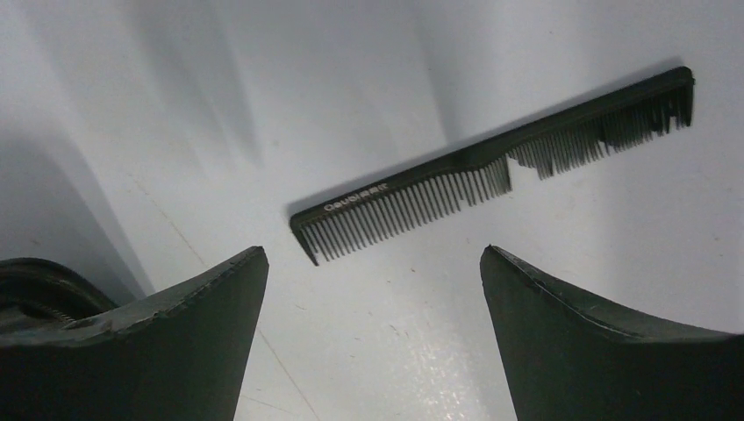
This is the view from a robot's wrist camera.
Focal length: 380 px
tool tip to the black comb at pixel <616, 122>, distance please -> 12.1 centimetres away.
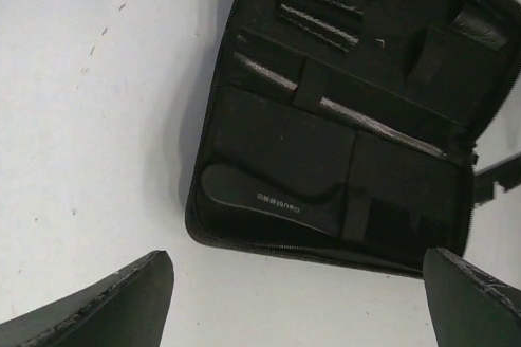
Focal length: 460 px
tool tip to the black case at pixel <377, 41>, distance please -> 18.8 centimetres away.
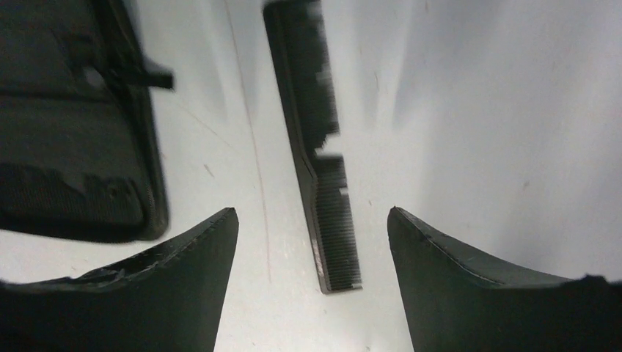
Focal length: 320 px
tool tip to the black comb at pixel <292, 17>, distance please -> 9.1 centimetres away.
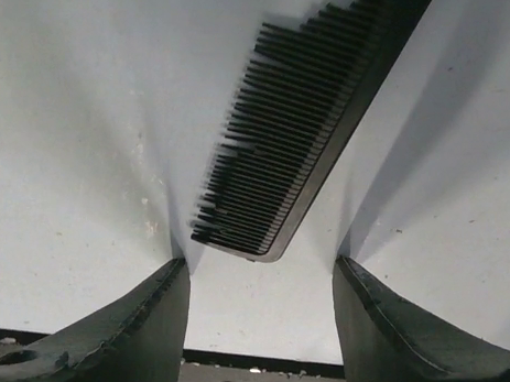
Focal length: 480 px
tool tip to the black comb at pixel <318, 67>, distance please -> 7.1 centimetres away.
